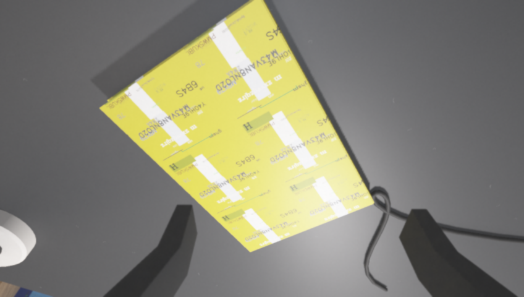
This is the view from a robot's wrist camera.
> please estimate depth for the point at 179,291
Answer in meters. Just the number.
0.425
> How far away from the fingertips is the book? Answer in meters. Just the number.
0.130
> From the camera, how far is the point at 319,294? Answer in meters. Just the number.
0.433
> The point at 442,158 sideways from the fingers: how far? Answer in meters.
0.162 to the right
> Compute the distance along the gripper's forward axis from the finger tips to the point at 442,158. Answer in meters. Just the number.
0.142
> distance left right from fingers to the point at 319,294? Answer in meters.
0.068 to the right
